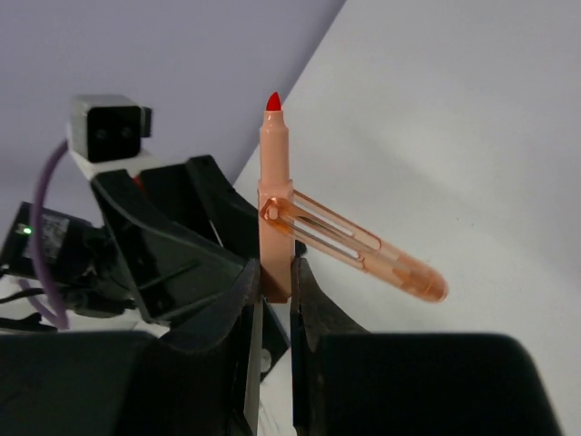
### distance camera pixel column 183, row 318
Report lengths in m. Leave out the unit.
0.21

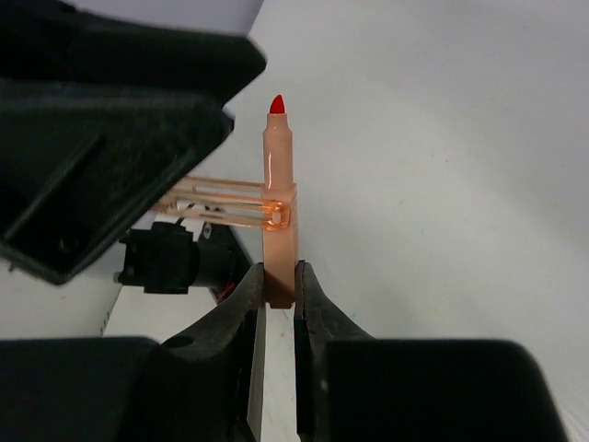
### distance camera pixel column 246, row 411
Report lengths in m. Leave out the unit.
0.06

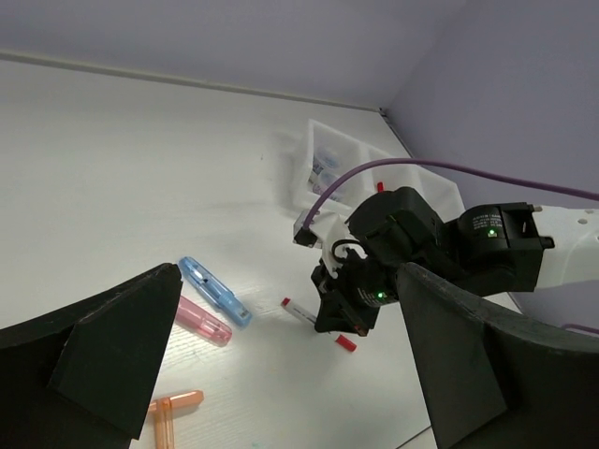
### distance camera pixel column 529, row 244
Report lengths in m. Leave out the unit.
0.31

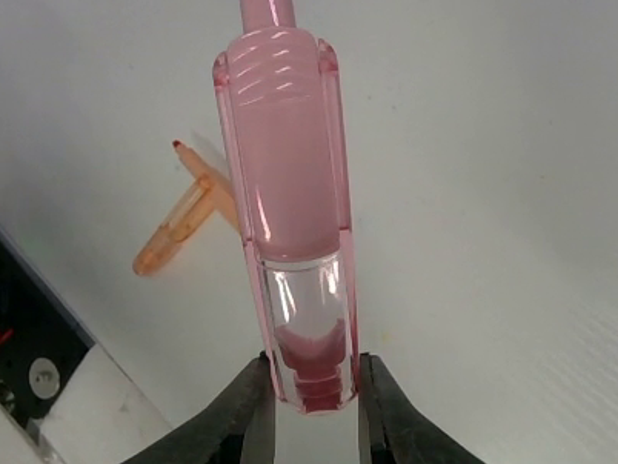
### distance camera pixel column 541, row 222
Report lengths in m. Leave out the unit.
0.29

